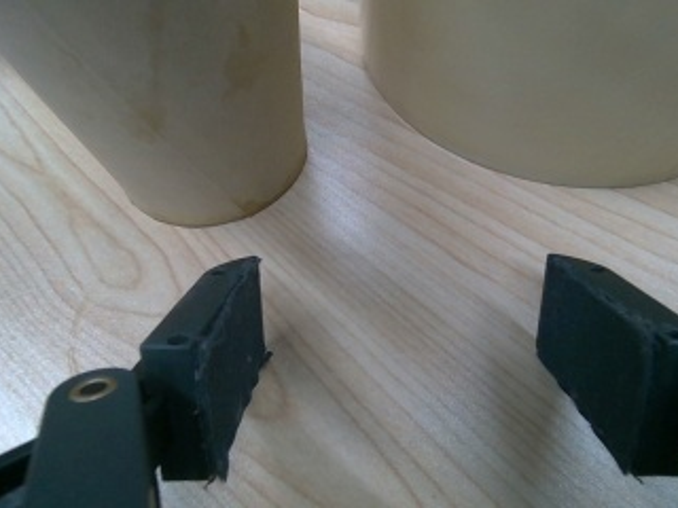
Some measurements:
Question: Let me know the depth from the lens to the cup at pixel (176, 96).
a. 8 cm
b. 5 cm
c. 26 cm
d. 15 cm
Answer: a

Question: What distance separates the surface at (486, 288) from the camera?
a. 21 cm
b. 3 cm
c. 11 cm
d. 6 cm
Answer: c

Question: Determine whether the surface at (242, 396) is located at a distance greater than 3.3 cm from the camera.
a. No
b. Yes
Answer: b

